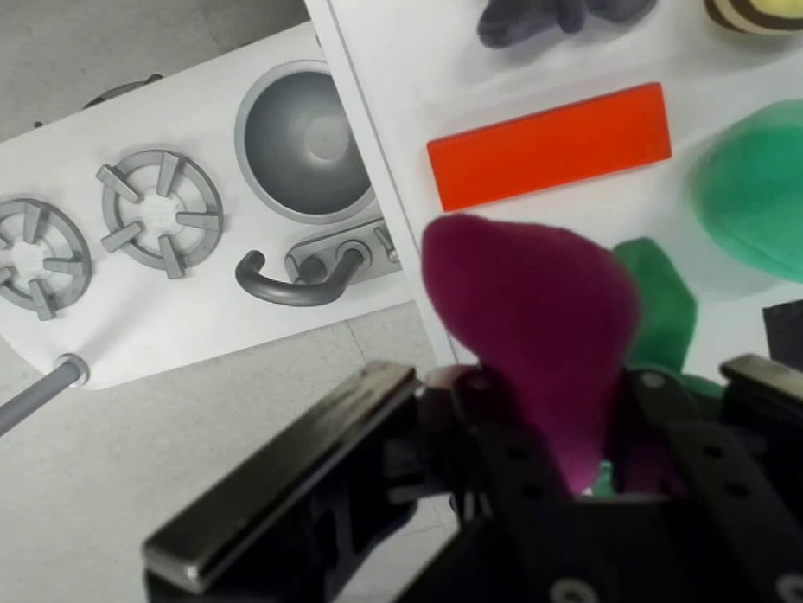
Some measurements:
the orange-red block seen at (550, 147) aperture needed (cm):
3
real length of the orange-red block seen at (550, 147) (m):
0.09
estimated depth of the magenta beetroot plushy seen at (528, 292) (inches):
6
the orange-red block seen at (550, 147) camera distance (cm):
25
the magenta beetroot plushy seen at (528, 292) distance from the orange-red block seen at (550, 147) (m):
0.12
